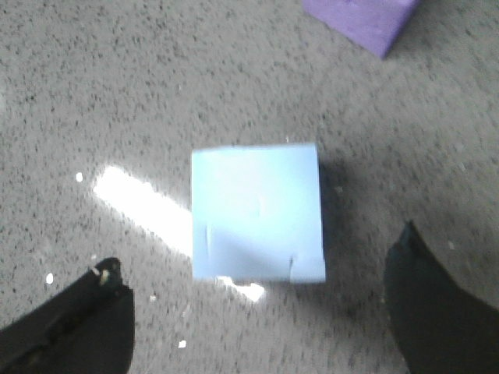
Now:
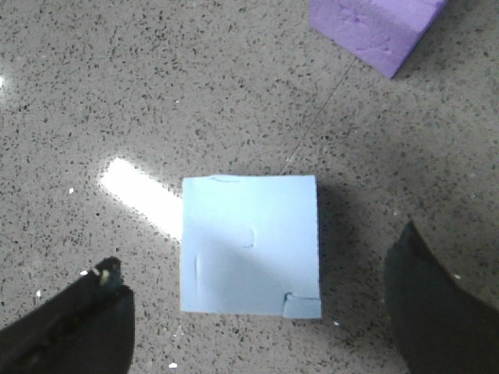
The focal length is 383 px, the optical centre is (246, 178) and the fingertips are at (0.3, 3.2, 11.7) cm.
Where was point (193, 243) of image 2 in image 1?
[204, 212]
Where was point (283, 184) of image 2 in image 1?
[286, 153]
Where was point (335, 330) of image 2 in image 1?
[337, 302]
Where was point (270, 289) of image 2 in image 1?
[277, 252]
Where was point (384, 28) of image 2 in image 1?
[374, 7]
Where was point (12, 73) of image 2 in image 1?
[18, 65]
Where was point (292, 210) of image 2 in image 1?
[295, 178]
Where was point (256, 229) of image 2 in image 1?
[262, 196]
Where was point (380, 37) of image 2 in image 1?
[371, 16]
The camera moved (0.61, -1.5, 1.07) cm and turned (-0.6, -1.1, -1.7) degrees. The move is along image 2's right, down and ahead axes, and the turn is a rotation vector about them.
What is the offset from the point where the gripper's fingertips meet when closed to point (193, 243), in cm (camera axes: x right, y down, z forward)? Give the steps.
Same point in image 1: (204, 212)
Lens distortion: small
Without the rotation = (204, 212) rotated by (0.6, 1.1, 1.7) degrees = (211, 207)
Disparity in y = 207 - 243 = -36 px
Pixels from centre = 207 - 178 = 29 px
Depth = (focal length · move down - pixels from centre · move ahead) / disparity = (383 · (-1.5) - 29 · 1.07) / (-36) = (-574.5 - 31.03) / (-36) = -605.53 / (-36) = 16.8 cm
Right of the camera = (x - centre x) · depth / focal length = (193 - 246) · 16.8 / 383 = -2.3 cm
Down from the camera = (y - centre y) · depth / focal length = (243 - 178) · 16.8 / 383 = 2.9 cm
Offset = (right, down, depth) - fingertips = (-2.3, 2.9, 16.8) - (0.3, 3.2, 11.7) = (-2.6, -0.3, 5.1) cm
Between the fingers? no
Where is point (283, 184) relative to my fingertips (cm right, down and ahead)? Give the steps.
Same point in image 1: (286, 153)
Lens distortion: small
Without the rotation = (286, 153) rotated by (0.6, 1.1, 1.7) degrees = (294, 150)
Disparity in y = 150 - 184 = -34 px
Pixels from centre = 150 - 178 = -28 px
Depth = (focal length · move down - pixels from centre · move ahead) / disparity = (383 · (-1.5) - (-28) · 1.07) / (-34) = (-574.5 - (-29.96)) / (-34) = -544.54 / (-34) = 16.0 cm
Right of the camera = (x - centre x) · depth / focal length = (283 - 246) · 16.0 / 383 = 1.5 cm
Down from the camera = (y - centre y) · depth / focal length = (184 - 178) · 16.0 / 383 = 0.3 cm
Offset = (right, down, depth) - fingertips = (1.5, 0.3, 16.0) - (0.3, 3.2, 11.7) = (1.2, -2.9, 4.3) cm
Between the fingers? no
